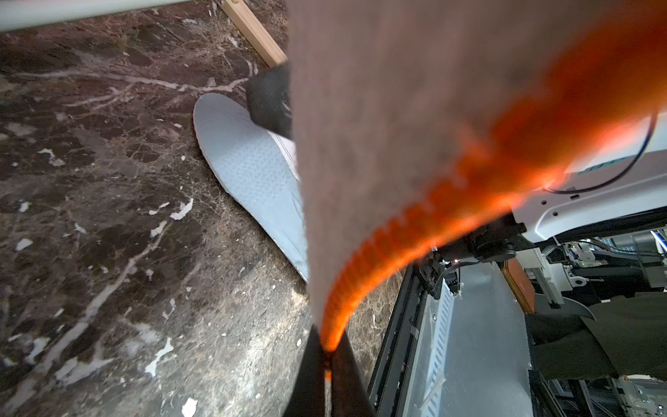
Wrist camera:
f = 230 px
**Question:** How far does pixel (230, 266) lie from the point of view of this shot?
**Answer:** 19.7 cm

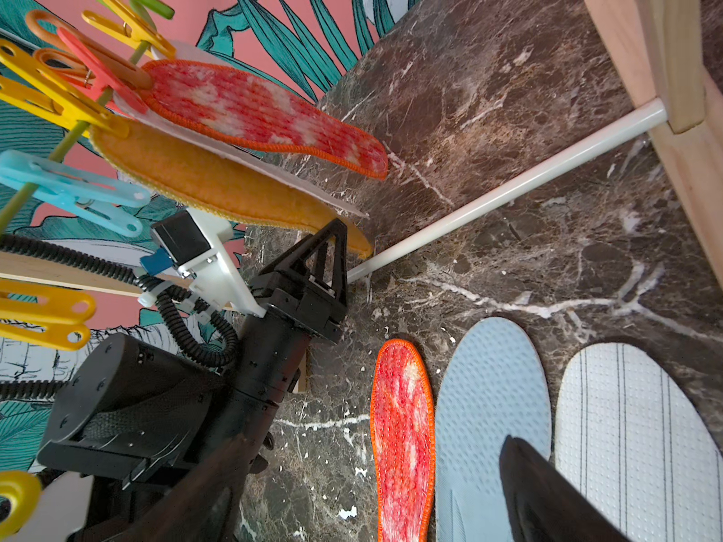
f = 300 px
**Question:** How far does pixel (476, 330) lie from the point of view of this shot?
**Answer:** 23.7 cm

